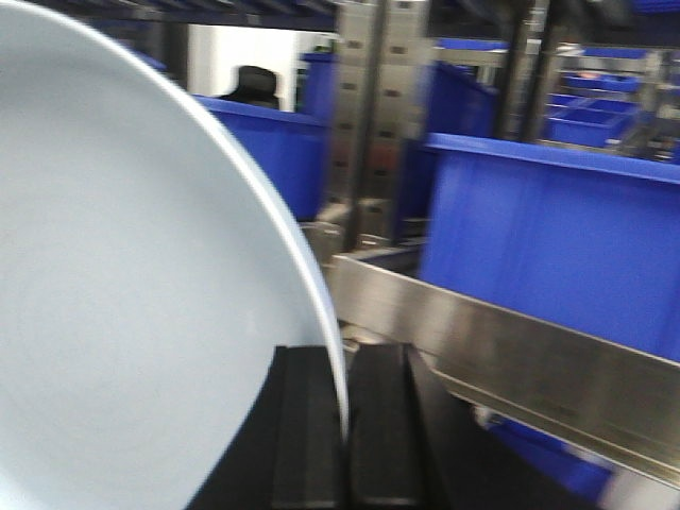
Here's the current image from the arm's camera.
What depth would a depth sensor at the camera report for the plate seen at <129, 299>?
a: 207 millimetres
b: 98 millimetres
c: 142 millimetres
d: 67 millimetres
c: 142 millimetres
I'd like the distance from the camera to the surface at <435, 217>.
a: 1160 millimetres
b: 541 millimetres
b: 541 millimetres
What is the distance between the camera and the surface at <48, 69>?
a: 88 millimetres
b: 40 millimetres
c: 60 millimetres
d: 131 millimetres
d: 131 millimetres
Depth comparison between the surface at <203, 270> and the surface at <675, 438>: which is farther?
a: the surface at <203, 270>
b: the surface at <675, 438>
b: the surface at <675, 438>
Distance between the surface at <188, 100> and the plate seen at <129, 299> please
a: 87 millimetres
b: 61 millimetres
b: 61 millimetres
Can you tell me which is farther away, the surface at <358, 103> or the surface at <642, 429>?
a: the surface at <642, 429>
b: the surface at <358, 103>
b: the surface at <358, 103>
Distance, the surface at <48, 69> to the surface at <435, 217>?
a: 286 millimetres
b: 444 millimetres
b: 444 millimetres
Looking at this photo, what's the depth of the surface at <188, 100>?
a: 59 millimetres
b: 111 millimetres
b: 111 millimetres
